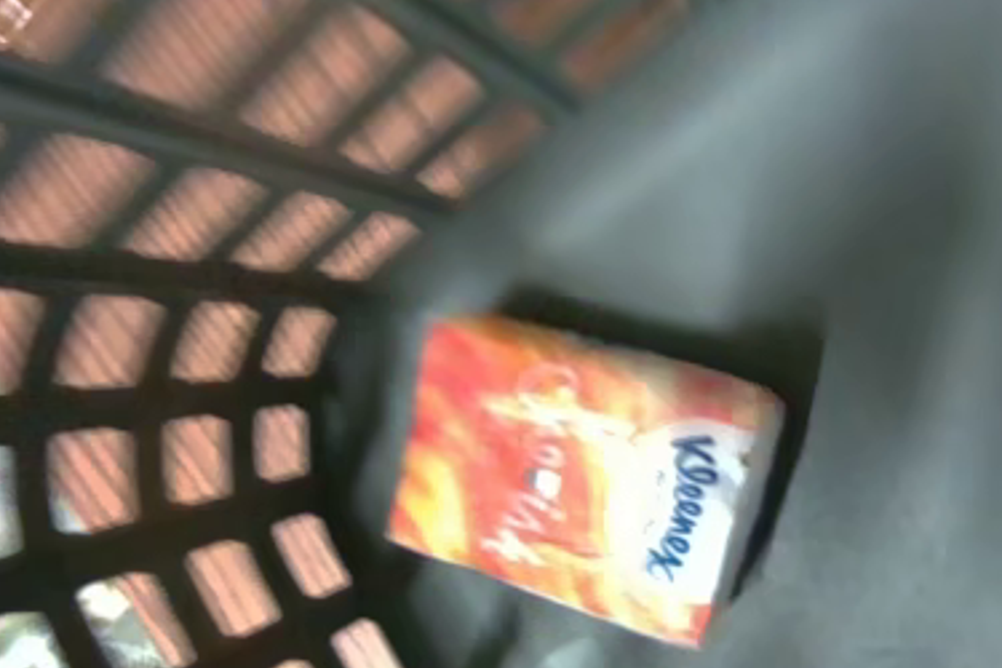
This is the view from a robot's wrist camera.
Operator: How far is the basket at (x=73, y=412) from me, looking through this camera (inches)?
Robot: About 6.1 in
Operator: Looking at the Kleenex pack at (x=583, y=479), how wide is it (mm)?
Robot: About 73 mm
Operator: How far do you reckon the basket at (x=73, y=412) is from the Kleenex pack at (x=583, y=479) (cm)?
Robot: About 9.3 cm
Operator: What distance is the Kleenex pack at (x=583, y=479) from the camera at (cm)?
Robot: About 17.0 cm
